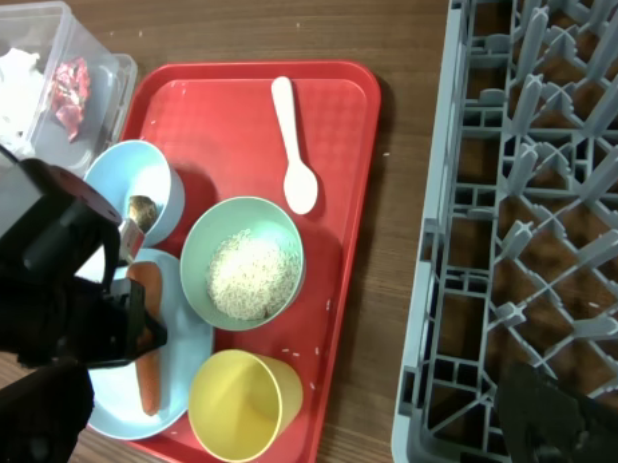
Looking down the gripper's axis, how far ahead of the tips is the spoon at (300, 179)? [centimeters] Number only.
32.9
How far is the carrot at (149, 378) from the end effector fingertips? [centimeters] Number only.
34.6
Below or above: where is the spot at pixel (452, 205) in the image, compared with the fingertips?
Above.
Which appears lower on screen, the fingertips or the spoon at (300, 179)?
The fingertips.
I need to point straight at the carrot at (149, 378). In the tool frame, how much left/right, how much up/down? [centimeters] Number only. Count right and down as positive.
[-13.2, 22.4]
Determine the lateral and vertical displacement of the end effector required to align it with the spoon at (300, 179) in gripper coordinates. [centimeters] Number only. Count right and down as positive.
[0.7, 6.8]
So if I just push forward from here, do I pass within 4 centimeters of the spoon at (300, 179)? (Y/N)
N.
